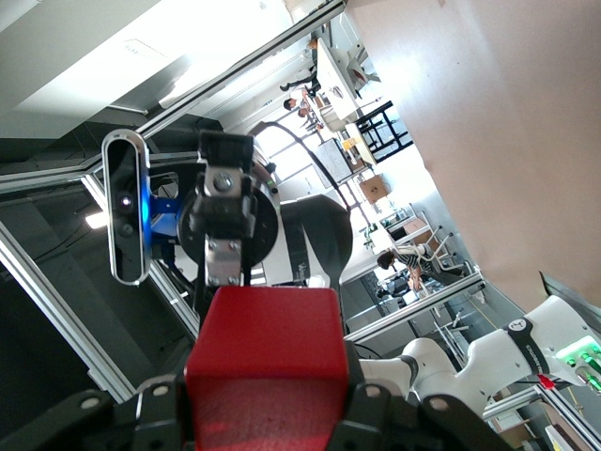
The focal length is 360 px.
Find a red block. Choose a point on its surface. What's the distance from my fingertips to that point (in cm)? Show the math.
Where the fingertips would meet: at (279, 359), depth ≈ 16.4 cm
Red block: at (268, 368), depth ≈ 10.9 cm
Forward = object depth - fingertip depth = 10.9 - 16.4 = -5.5 cm
Right of the fingertips ≈ 0.0 cm
Down from the fingertips ≈ -1.7 cm
Straight-line distance = sqrt(forward^2 + right^2 + down^2) = sqrt((-5.5)^2 + 0.0^2 + (-1.7)^2) = 5.8 cm
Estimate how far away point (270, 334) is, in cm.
12.4
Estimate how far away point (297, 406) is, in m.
0.11
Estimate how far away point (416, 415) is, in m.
0.11
